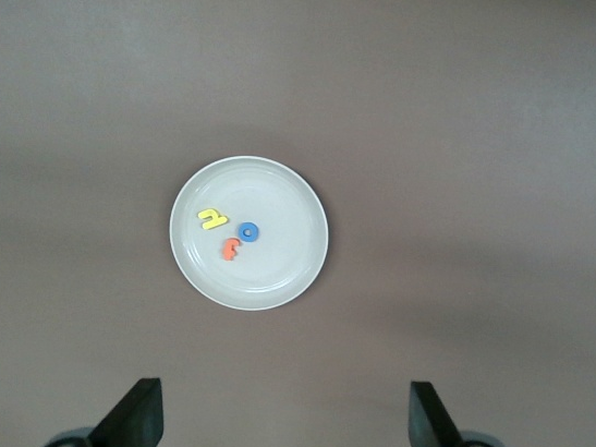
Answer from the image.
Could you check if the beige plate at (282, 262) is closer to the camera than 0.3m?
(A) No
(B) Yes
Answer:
(A)
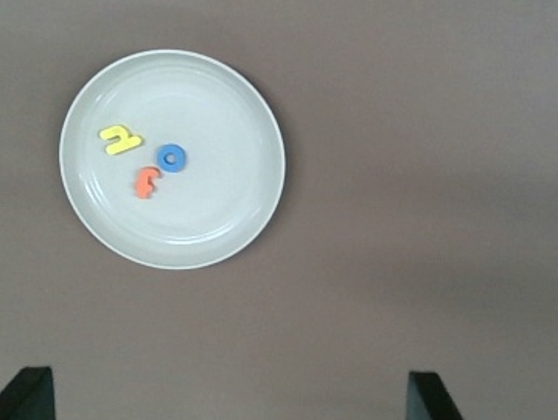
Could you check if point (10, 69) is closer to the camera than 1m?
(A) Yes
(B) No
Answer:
(A)
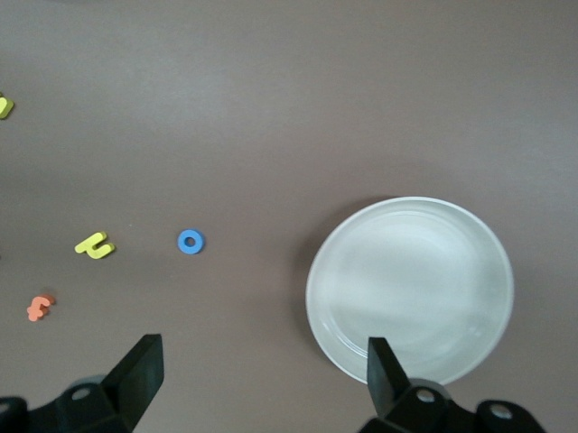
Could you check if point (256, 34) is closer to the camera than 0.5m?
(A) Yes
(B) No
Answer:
(A)
